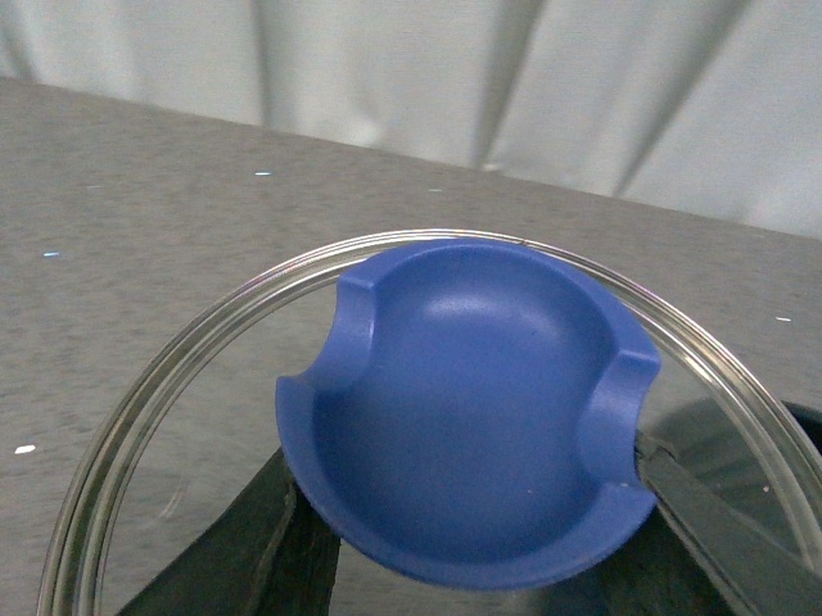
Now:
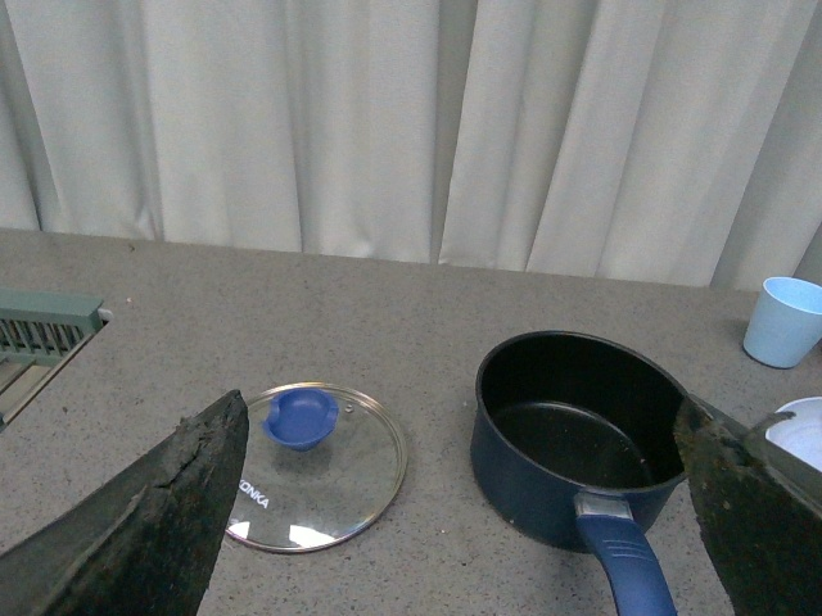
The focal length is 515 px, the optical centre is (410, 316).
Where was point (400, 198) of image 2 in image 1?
[437, 47]
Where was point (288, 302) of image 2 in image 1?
[226, 223]
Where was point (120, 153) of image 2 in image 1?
out of view
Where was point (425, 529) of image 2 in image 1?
out of view
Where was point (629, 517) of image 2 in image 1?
out of view
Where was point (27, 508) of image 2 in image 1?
out of view
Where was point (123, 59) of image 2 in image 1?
out of view
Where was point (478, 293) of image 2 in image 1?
[549, 233]
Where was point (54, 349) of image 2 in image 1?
out of view
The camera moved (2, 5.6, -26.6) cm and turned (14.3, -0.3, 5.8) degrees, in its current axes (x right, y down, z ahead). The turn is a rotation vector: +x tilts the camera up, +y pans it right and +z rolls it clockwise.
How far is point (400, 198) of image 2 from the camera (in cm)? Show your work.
Match in image 1: (437, 47)
Lens distortion: small
Corrected for the turn = (437, 47) rotated by (-14.3, 0.3, -5.8) degrees = (418, 193)
Shift in x = 418 − 400 = 18 px
Pixels from centre = 418 − 410 = 8 px
Depth = (focal length × move right − pixels from centre × move ahead) / shift = (515 × 2 − 8 × (-26.6)) / 18 = (1030 − (-212.8)) / 18 = 1242.8 / 18 = 69.0 cm
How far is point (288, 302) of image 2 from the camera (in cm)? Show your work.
Match in image 1: (226, 223)
Lens distortion: small
Corrected for the turn = (226, 223) rotated by (-14.3, 0.3, -5.8) degrees = (229, 371)
Shift in y = 371 − 302 = 69 px
Pixels from centre = 371 − 316 = 55 px
Depth = (focal length × move down − pixels from centre × move ahead) / shift = (515 × 5.6 − 55 × (-26.6)) / 69 = (2884 − (-1463)) / 69 = 4347 / 69 = 63.0 cm
